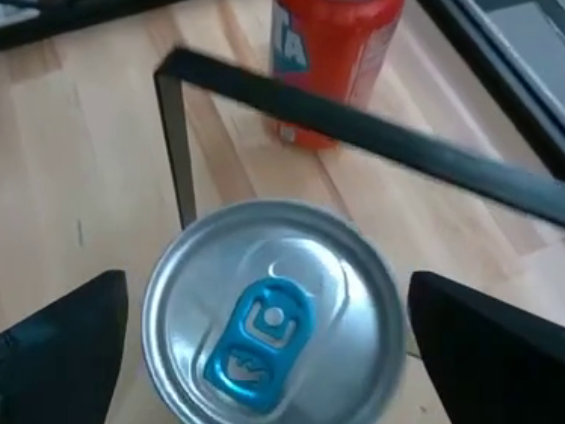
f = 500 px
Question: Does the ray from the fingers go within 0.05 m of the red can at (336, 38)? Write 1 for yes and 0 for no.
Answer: 0

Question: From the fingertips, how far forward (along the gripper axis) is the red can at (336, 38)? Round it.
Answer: 0.16 m.

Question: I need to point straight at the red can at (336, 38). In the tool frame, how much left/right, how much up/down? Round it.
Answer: Right 0.04 m; up 0.05 m.

